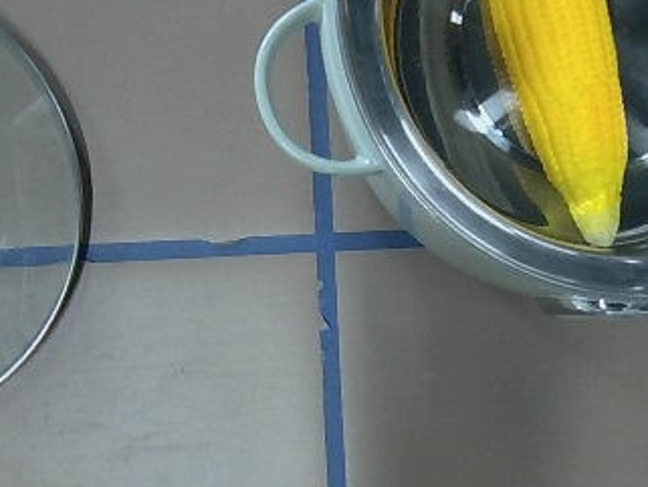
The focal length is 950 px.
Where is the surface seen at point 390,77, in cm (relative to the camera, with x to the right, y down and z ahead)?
(2.5, -6.3, 36.1)

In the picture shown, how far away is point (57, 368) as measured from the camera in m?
0.499

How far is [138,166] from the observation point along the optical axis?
49.7cm

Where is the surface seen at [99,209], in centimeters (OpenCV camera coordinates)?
(-11.5, -1.7, 49.8)

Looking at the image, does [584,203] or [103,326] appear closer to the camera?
[584,203]

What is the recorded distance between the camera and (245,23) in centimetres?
49.4

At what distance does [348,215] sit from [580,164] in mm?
133

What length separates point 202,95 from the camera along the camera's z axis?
495 millimetres

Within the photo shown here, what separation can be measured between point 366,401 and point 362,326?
4.0cm

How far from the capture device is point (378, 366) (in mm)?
494

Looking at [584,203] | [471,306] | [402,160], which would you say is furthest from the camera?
[471,306]

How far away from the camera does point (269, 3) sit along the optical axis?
0.494m

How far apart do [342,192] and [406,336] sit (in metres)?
0.082

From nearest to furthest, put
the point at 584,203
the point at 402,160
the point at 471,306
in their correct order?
1. the point at 402,160
2. the point at 584,203
3. the point at 471,306

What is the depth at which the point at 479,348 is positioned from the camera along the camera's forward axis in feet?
1.613

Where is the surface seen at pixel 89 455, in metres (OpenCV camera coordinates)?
(-0.122, 0.111, 0.499)

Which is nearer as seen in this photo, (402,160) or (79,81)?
(402,160)

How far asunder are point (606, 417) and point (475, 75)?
193mm

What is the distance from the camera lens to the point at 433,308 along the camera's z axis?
0.492m

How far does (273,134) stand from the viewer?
372 mm

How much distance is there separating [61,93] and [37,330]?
0.122 metres

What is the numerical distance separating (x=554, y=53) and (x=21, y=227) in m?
0.280
